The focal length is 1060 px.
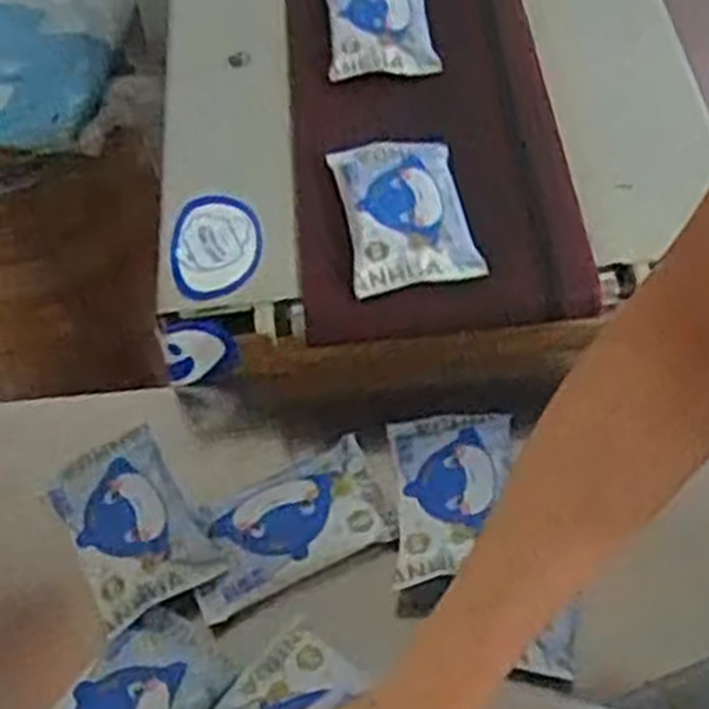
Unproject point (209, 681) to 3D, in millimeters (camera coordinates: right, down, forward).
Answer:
(-88, 198, 632)

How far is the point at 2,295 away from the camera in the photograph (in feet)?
4.541

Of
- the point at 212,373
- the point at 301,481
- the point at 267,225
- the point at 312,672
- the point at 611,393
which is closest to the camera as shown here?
the point at 611,393

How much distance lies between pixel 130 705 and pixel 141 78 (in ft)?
2.802

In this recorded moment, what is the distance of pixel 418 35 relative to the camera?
0.885 m

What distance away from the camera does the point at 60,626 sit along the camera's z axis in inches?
38.83

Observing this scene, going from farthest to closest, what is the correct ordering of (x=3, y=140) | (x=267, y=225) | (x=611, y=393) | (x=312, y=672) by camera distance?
(x=3, y=140), (x=267, y=225), (x=312, y=672), (x=611, y=393)

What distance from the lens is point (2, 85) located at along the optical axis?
132.1 centimetres

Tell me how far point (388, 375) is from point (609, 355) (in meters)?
0.353

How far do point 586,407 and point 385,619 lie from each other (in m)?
0.289

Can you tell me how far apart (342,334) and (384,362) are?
48mm

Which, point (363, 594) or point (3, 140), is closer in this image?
point (363, 594)

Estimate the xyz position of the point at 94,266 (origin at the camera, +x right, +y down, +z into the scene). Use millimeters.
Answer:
(-333, -110, 1404)

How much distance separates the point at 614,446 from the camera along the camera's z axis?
436 mm

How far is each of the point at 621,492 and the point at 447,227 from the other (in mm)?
334

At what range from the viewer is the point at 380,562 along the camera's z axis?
27.07 inches

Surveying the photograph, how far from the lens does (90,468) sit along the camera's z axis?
2.406 ft

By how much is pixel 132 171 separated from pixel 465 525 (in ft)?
2.707

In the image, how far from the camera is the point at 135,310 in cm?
147.6

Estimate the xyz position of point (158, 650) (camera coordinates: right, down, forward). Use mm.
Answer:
(-120, 182, 644)

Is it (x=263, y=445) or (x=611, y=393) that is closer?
(x=611, y=393)

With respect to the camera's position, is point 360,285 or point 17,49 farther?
point 17,49

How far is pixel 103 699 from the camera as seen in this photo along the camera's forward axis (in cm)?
62.5
